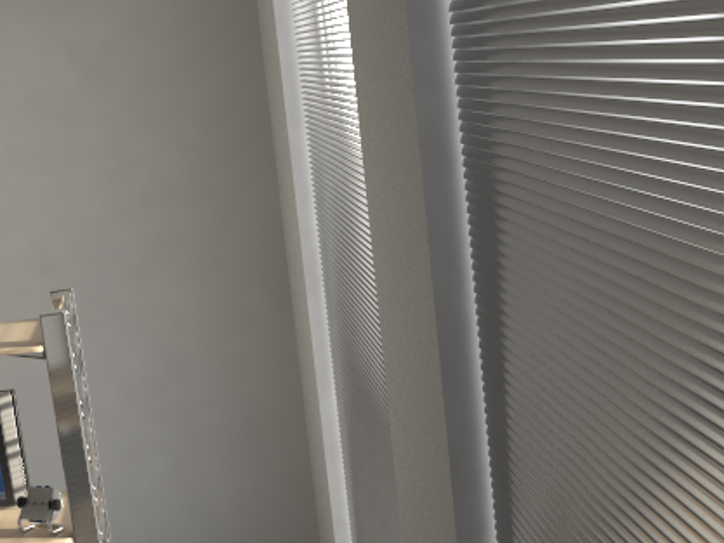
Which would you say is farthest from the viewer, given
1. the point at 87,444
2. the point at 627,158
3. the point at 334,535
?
the point at 334,535

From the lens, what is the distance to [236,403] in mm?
6400

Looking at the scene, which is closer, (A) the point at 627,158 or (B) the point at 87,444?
(A) the point at 627,158

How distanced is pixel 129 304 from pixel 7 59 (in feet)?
3.54

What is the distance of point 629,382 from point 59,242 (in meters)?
4.65

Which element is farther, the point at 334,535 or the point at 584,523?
the point at 334,535

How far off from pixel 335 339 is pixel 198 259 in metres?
1.15

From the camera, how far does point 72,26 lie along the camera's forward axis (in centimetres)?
611

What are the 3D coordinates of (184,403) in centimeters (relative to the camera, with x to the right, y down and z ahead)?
(-74, 55, 637)

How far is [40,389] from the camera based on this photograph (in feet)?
20.6

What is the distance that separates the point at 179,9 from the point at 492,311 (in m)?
3.84

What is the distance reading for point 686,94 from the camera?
1.53 meters

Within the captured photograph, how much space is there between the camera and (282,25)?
543 cm

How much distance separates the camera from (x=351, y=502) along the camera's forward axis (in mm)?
5523

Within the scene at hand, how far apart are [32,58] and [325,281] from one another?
1599 mm

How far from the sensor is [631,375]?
6.02ft

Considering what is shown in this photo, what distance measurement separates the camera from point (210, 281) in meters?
6.32

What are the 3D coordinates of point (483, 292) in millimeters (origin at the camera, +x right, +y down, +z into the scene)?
(207, 37, 2660)

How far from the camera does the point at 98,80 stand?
20.2 feet

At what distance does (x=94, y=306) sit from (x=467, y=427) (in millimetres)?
3705

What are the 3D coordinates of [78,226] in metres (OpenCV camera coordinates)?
(-1.14, -0.18, 6.22)

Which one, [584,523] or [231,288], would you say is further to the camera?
[231,288]

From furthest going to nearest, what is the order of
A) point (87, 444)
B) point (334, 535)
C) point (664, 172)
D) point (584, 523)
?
point (334, 535) → point (87, 444) → point (584, 523) → point (664, 172)
